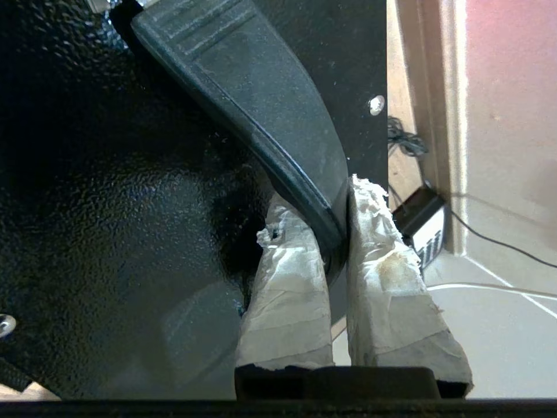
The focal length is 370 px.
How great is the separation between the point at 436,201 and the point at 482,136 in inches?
7.44

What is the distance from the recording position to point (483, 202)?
0.577m

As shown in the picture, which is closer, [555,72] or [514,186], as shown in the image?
[555,72]

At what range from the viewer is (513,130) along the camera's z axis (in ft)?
1.398

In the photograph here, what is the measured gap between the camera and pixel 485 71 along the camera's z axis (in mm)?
396

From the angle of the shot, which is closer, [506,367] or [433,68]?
[433,68]

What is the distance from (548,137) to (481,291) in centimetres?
44.5

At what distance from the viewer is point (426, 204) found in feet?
2.080

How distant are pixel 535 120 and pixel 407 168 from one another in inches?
9.36

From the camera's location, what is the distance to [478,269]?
0.768m

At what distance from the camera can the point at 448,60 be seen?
0.422 meters

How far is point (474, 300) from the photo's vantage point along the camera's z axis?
744 millimetres

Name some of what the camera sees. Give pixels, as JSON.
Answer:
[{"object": "case", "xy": [68, 202]}]

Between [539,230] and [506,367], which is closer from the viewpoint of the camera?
[539,230]

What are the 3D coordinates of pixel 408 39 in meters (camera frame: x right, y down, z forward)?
(0.157, -0.206, 0.442)

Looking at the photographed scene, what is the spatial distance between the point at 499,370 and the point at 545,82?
1.768 feet

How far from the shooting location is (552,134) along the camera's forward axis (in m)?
0.390

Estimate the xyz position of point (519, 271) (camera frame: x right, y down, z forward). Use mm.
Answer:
(437, 114, 649)
